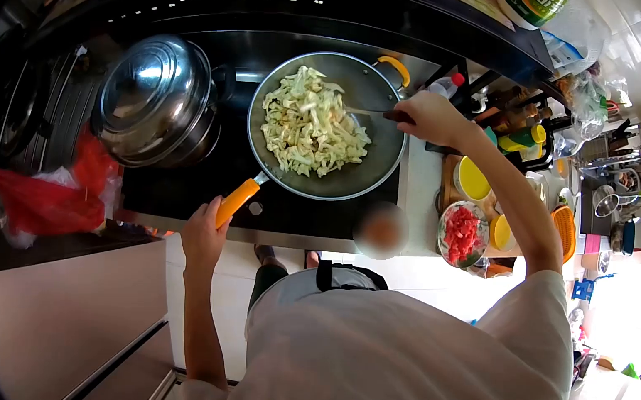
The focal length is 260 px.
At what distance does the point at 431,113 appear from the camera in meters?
0.318

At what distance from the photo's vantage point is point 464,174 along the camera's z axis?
25.15 inches

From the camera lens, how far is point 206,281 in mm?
394

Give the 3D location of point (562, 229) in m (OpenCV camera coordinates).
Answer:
(1.101, 0.135, 0.764)

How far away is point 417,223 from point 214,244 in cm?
56.9

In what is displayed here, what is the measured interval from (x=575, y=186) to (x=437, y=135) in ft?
3.902

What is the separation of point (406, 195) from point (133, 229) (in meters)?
1.368

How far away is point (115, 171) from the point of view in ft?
2.034

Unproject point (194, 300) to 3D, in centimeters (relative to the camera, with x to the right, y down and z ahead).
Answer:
(-21.8, 17.0, 37.3)

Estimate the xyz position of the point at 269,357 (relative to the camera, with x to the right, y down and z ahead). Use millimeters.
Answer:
(-75, 220, 303)

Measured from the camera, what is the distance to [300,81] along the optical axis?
1.784 feet

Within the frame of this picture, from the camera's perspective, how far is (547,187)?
726 millimetres

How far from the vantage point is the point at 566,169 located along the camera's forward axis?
2.626 ft

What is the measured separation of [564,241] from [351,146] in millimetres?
1100

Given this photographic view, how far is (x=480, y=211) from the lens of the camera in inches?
27.38

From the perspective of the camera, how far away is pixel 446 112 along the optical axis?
0.309 m

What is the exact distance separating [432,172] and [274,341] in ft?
2.140
